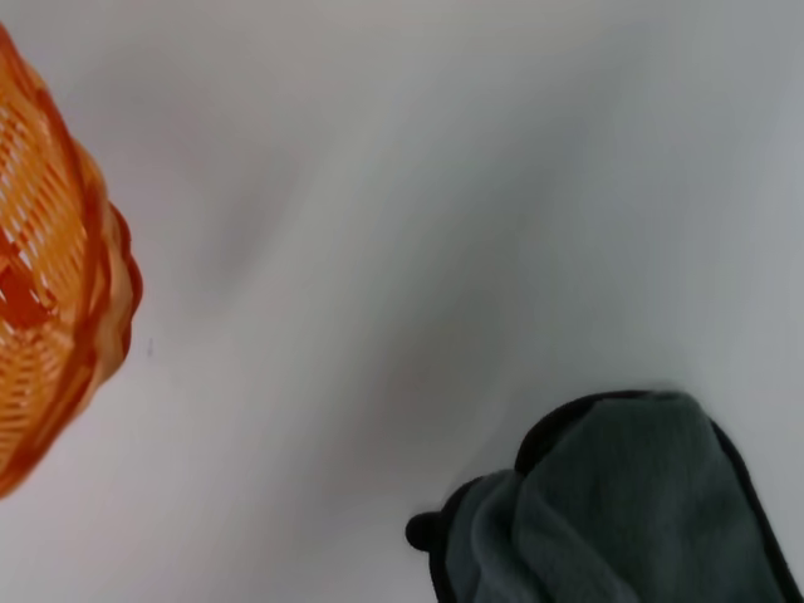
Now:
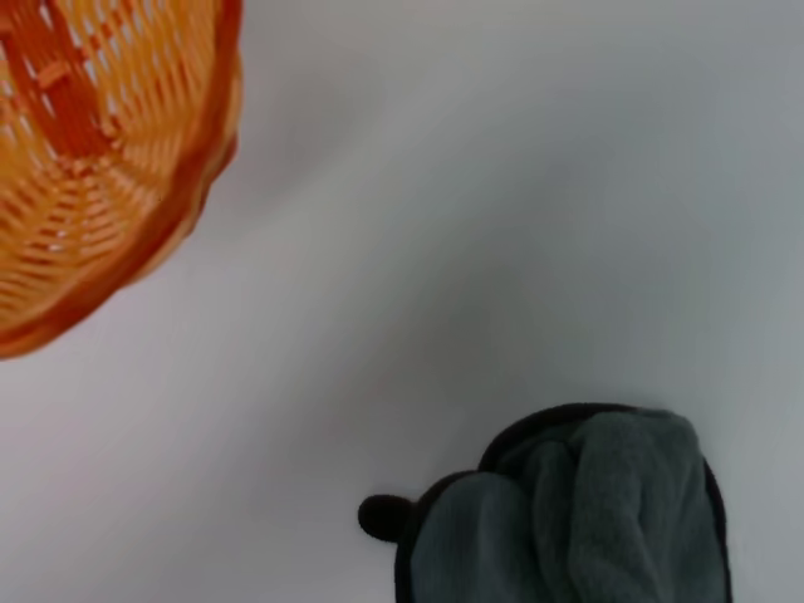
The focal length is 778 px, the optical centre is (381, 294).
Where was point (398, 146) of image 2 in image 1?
[322, 230]
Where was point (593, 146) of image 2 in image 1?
[482, 190]
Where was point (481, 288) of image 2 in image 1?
[420, 331]
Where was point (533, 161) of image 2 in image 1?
[436, 215]
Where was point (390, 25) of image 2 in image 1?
[291, 132]
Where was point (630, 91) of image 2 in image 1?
[501, 136]
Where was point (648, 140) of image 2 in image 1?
[527, 173]
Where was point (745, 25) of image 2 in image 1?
[584, 56]
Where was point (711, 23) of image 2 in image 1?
[555, 61]
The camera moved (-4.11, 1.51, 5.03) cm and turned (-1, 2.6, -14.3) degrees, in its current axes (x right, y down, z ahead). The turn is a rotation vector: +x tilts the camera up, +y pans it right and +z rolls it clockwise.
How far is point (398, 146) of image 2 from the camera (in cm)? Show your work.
Same point in image 1: (322, 230)
Lens distortion: small
Without the rotation = (322, 230) rotated by (1, -2.6, 14.3) degrees = (306, 199)
Shift in x = 306 - 398 = -92 px
Pixels from centre = 306 - 381 = -75 px
Depth = (focal length · move right - pixels from centre · move ahead) / shift = (778 · (-4.11) - (-75) · 5.03) / (-92) = (-3197.58 - (-377.25)) / (-92) = -2820.33 / (-92) = 30.7 cm
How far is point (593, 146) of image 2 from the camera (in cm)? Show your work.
Same point in image 1: (482, 190)
Lens distortion: small
Without the rotation = (482, 190) rotated by (1, -2.6, 14.3) degrees = (471, 201)
Shift in x = 471 - 593 = -122 px
Pixels from centre = 471 - 381 = 90 px
Depth = (focal length · move right - pixels from centre · move ahead) / shift = (778 · (-4.11) - 90 · 5.03) / (-122) = (-3197.58 - 452.7) / (-122) = -3650.28 / (-122) = 29.9 cm
